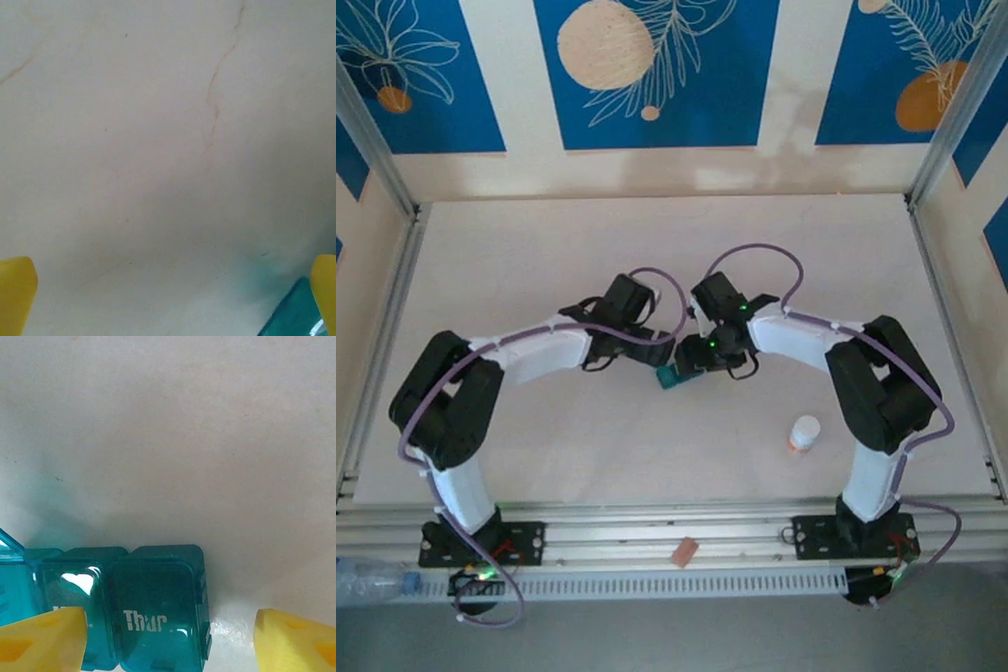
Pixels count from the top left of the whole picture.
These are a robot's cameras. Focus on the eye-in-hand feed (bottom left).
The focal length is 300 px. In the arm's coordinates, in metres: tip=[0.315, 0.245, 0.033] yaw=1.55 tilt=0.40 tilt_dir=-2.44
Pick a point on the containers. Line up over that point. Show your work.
Containers: at (152, 618)
Going straight down, the gripper lands at: (171, 620)
Error right in the picture ≈ -0.007 m
Error up in the picture ≈ 0.000 m
Picture right, in the arm's axes = (cos(yaw), sin(yaw)) = (cos(1.55), sin(1.55)) = (0.021, 1.000)
Picture up, in the arm's axes = (-sin(yaw), cos(yaw)) = (-1.000, 0.021)
Move = error right * picture right + error up * picture up = -0.007 * (0.021, 1.000) + 0.000 * (-1.000, 0.021) = (0.000, -0.007) m
New position = tip + move = (0.315, 0.245) + (0.000, -0.007) = (0.315, 0.238) m
Length of the move = sqrt(0.000^2 + (-0.007)^2) = 0.007 m
Already lined up (within 0.02 m)? 0.007 < 0.02, so yes
